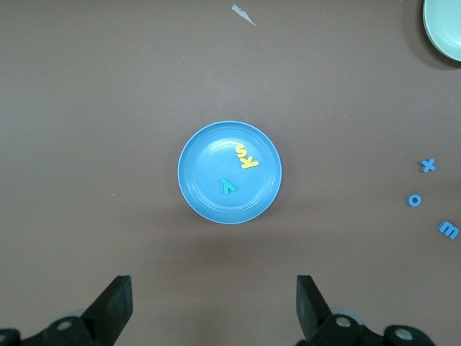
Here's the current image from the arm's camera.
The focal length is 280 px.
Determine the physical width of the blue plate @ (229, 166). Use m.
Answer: About 0.194 m, judging by the image.
